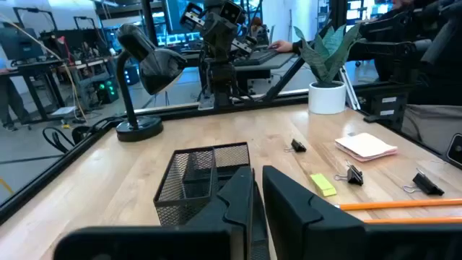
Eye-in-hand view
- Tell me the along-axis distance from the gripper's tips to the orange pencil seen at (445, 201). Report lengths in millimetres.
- 158mm or so.
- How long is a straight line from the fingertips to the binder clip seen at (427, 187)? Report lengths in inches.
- Around 13.5in to the binder clip seen at (427, 187).
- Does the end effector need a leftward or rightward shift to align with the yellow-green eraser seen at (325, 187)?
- My answer: right.
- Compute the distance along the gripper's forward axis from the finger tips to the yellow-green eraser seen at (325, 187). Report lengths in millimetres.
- 209mm or so.
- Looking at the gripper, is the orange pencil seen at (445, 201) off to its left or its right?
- right
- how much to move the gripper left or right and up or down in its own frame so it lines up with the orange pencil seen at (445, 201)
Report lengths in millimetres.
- It's 267mm to the right and 133mm down.
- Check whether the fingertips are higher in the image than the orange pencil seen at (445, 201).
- Yes.
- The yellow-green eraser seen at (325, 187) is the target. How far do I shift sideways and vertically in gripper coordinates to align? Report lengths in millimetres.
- Shift 129mm to the right and 144mm down.
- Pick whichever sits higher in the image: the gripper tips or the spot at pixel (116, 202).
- In the image, the gripper tips appear higher than the spot at pixel (116, 202).
